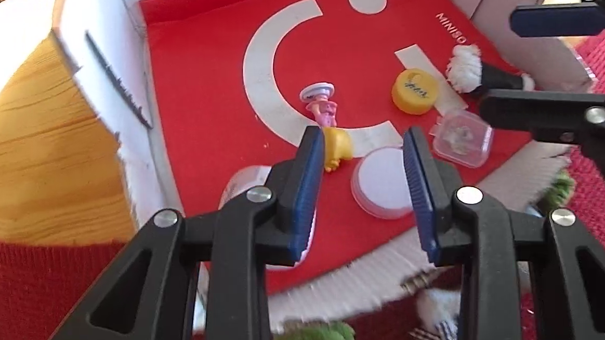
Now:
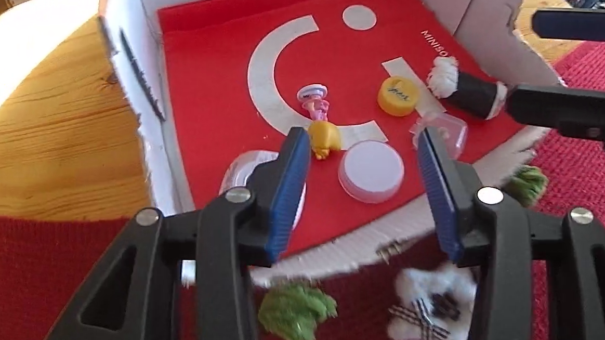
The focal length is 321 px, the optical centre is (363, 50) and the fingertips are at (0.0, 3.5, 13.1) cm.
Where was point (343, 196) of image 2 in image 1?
[358, 213]
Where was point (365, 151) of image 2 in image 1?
[380, 160]
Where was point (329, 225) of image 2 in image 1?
[343, 247]
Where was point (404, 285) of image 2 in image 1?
[426, 306]
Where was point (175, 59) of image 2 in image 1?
[161, 55]
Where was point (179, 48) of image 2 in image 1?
[166, 41]
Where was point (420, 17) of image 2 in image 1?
out of view
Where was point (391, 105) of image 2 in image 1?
[407, 103]
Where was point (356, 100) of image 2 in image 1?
[368, 98]
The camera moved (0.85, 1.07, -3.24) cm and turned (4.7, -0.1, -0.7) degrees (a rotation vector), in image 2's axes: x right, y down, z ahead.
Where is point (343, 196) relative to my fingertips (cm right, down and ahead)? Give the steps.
Same point in image 1: (358, 213)
Lens distortion: noticeable, but triangulation still works here
With the camera's turn undone = (358, 213) rotated by (-4.7, 0.1, 0.7) degrees = (356, 248)
Parallax in y = 248 - 196 = 52 px
Pixels from centre = 248 - 50 = 198 px
Depth = (focal length * move down - pixels from centre * move ahead) / parallax = (321 * 1.07 - 198 * (-3.24)) / 52 = (343.47 - (-641.52)) / 52 = 984.99 / 52 = 18.9 cm
Right of the camera ≈ -1.3 cm
Down from the camera ≈ 9.3 cm
From the fingertips = (right, down, depth) - fingertips = (-1.3, 9.3, 18.9) - (0.0, 3.5, 13.1) = (-1.3, 5.8, 5.8) cm
Between the fingers? no
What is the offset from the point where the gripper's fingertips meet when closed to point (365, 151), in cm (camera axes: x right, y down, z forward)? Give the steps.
Same point in image 1: (380, 160)
Lens distortion: small
With the camera's turn undone = (380, 160) rotated by (-4.7, 0.1, 0.7) degrees = (380, 191)
Parallax in y = 191 - 151 = 40 px
Pixels from centre = 191 - 50 = 141 px
Depth = (focal length * move down - pixels from centre * move ahead) / parallax = (321 * 1.07 - 141 * (-3.24)) / 40 = (343.47 - (-456.84)) / 40 = 800.31 / 40 = 20.0 cm
Right of the camera ≈ 0.1 cm
Down from the camera ≈ 6.5 cm
From the fingertips = (right, down, depth) - fingertips = (0.1, 6.5, 20.0) - (0.0, 3.5, 13.1) = (0.1, 3.0, 6.9) cm
Between the fingers? no
